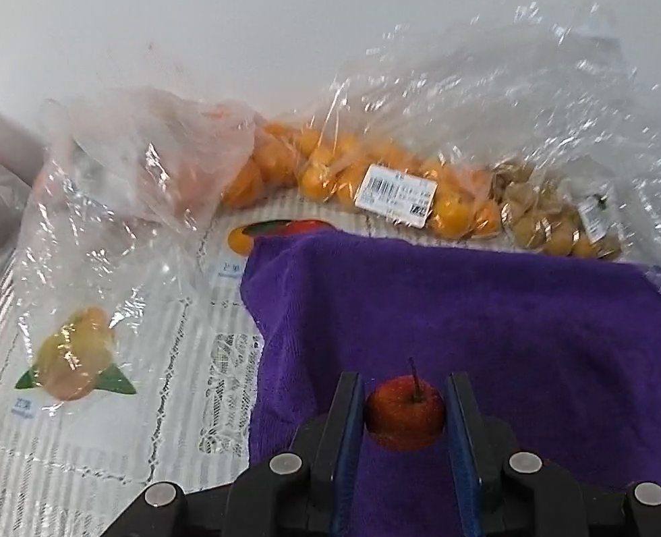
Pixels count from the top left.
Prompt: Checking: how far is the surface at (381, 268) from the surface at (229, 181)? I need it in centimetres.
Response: about 13 cm

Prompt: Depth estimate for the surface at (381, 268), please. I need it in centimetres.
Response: about 25 cm

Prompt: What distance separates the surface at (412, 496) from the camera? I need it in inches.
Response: about 7 in

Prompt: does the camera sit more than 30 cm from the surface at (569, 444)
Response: no

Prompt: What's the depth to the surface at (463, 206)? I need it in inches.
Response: about 12 in

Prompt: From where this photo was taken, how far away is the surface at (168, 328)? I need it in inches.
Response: about 10 in

